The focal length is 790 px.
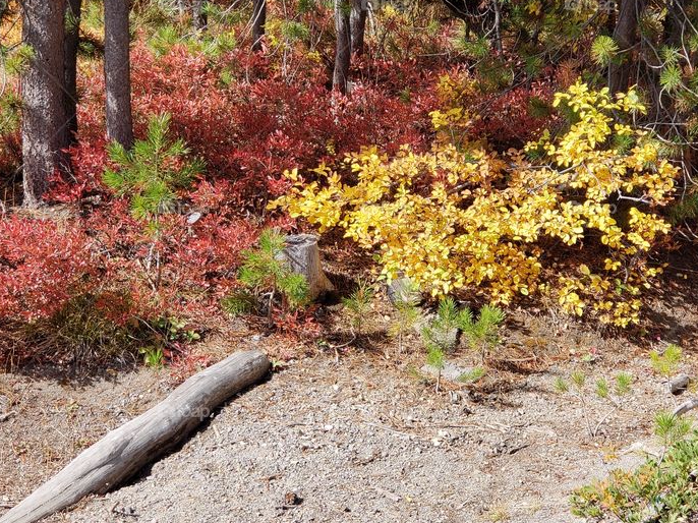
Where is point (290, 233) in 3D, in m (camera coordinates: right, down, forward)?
(-0.52, -0.25, 7.04)

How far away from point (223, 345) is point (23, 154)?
2818mm

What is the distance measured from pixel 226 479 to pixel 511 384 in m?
2.38

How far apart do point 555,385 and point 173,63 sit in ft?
19.0

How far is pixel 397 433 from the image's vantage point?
541 centimetres

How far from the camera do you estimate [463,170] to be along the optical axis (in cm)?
662

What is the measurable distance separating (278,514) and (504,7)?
7.03 metres

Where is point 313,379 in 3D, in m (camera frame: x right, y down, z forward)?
(-0.27, 0.90, 6.04)

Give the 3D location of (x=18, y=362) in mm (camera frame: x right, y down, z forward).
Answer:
(-2476, 761, 5985)

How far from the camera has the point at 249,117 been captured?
780cm

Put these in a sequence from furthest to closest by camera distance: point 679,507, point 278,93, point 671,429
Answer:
1. point 278,93
2. point 671,429
3. point 679,507

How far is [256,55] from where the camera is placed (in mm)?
9251

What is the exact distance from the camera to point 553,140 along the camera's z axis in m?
7.33

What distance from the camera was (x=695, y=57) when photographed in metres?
6.78

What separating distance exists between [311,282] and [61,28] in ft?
10.8

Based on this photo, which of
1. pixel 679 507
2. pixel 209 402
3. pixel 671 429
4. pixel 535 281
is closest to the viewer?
pixel 679 507

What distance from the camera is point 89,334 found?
6.10 meters

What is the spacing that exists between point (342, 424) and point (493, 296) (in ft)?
6.08

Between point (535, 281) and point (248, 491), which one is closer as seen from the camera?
point (248, 491)

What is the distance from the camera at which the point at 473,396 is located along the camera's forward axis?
5.92 metres

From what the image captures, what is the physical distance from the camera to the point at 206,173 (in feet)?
24.0

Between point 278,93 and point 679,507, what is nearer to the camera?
point 679,507
